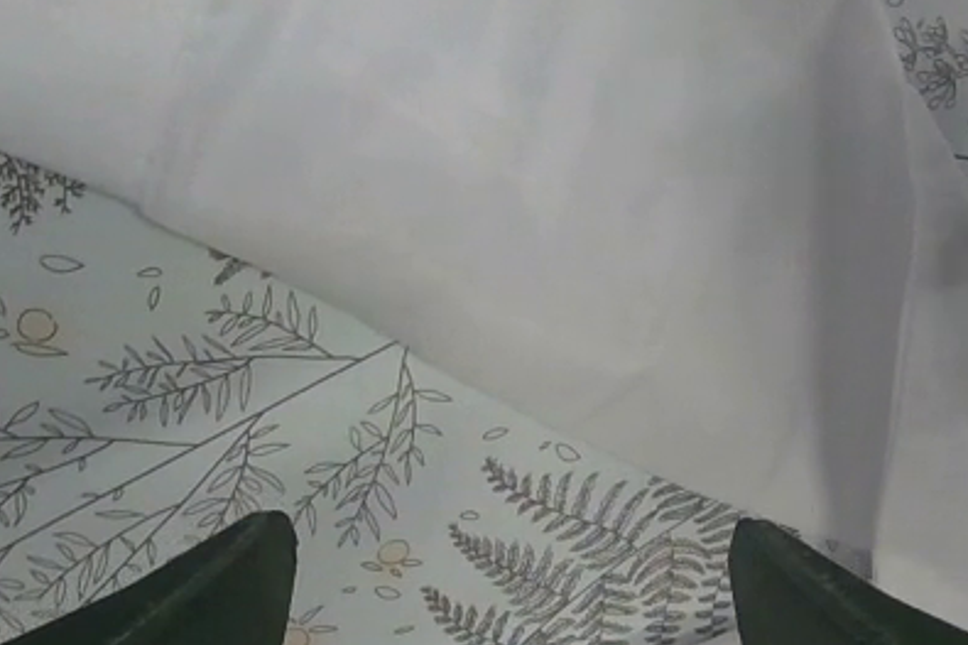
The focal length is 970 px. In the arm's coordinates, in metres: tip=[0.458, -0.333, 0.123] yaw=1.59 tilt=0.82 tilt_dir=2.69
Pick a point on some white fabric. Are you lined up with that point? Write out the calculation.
White fabric: at (491, 79)
Going straight down, the gripper lands at: (340, 433)
Error right in the picture ~ 0.038 m
Error up in the picture ~ 0.085 m
Picture right, in the arm's axes = (cos(yaw), sin(yaw)) = (cos(1.59), sin(1.59)) = (-0.019, 1.000)
Picture up, in the arm's axes = (-sin(yaw), cos(yaw)) = (-1.000, -0.019)
Move = error right * picture right + error up * picture up = 0.038 * (-0.019, 1.000) + 0.085 * (-1.000, -0.019) = (-0.086, 0.036) m
Target = tip + move = (0.458, -0.333) + (-0.086, 0.036) = (0.372, -0.297) m
Distance to move = sqrt((-0.086)**2 + 0.036**2) = 0.093 m
Lined up (within 0.02 m)? 0.093 >= 0.02, so no
